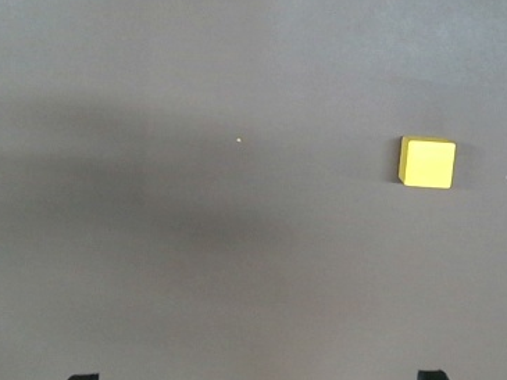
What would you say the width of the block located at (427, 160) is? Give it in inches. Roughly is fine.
Measured across, the block located at (427, 160) comes to 2 inches.

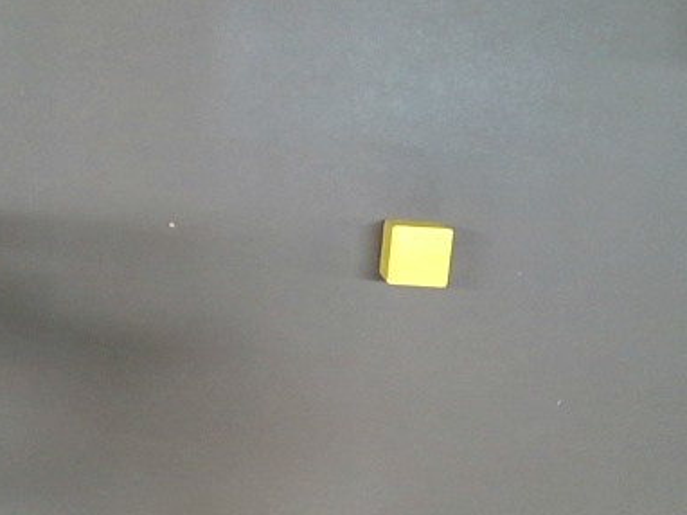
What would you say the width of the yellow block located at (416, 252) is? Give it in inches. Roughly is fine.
Measured across, the yellow block located at (416, 252) comes to 2 inches.

